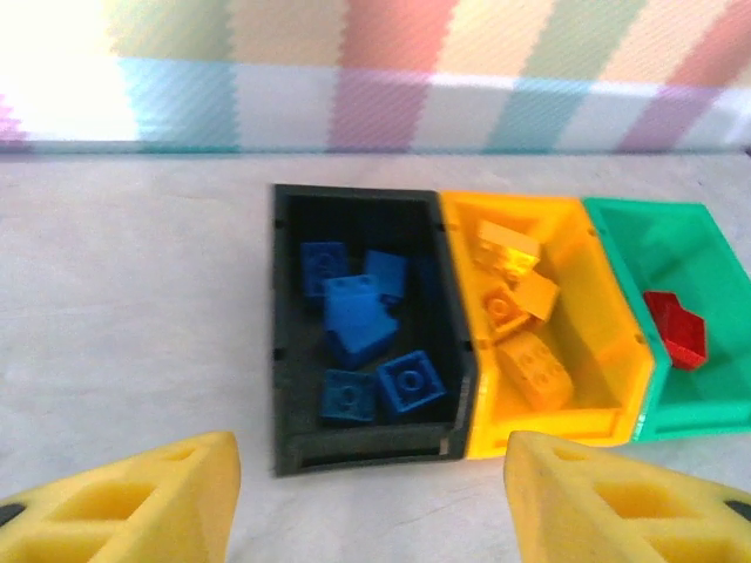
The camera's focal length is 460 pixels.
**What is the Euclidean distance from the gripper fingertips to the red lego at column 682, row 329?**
The gap is 36.2 centimetres.

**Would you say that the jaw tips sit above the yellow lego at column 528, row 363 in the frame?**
No.

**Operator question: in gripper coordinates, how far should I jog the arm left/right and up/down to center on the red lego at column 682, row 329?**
It's 24.6 centimetres right and 11.7 centimetres down.

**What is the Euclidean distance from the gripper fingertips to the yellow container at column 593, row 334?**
The gap is 29.5 centimetres.

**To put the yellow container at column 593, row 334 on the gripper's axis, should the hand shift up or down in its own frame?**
It's down in the gripper's frame.

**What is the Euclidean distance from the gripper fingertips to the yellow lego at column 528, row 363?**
The gap is 27.5 centimetres.

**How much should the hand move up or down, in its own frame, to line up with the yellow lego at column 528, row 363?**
The gripper should go 13.0 centimetres down.

